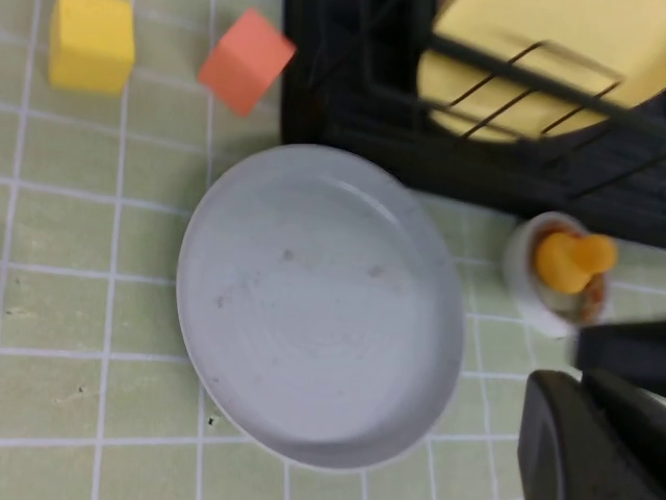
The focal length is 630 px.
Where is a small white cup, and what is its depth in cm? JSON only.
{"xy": [524, 276], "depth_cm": 46.5}
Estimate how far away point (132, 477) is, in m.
0.313
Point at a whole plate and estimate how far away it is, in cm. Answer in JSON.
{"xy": [317, 303], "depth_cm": 39.8}
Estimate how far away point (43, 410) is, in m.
0.304
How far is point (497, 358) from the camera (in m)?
0.456
